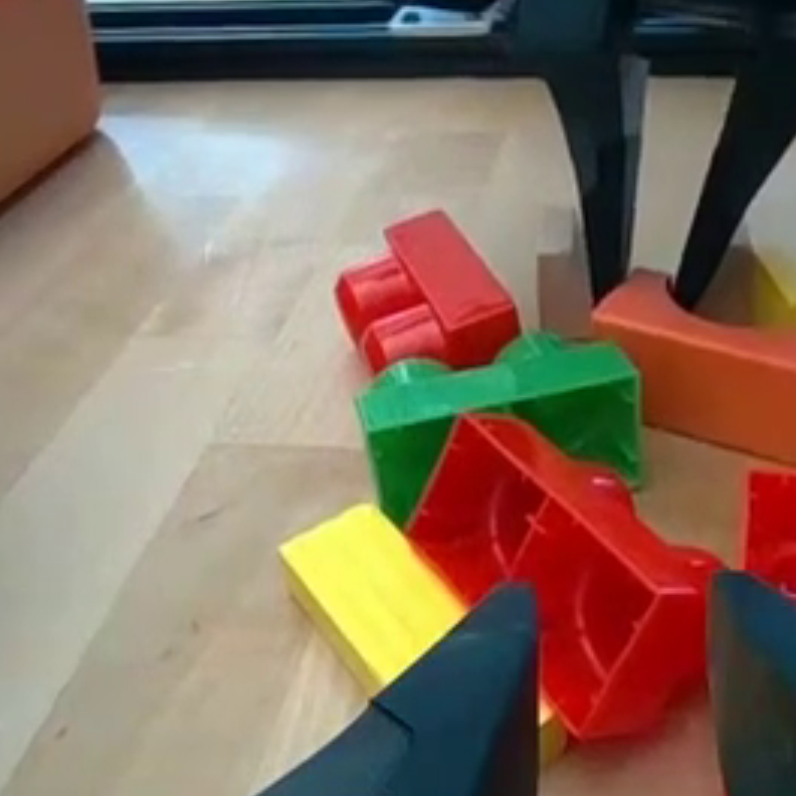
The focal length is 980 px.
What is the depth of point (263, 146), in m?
0.422
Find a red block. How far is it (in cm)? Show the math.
Location: (429, 309)
Edges: (363, 354), (482, 261)
Span in pixels = √((482 - 363)² + (354 - 261)²) = 151 px
True span ≈ 4.0 cm
Depth = focal length · true span / span in pixels = 980 · 4.0 / 151 = 26.0 cm
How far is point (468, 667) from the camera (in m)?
0.082
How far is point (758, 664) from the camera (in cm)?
8.4
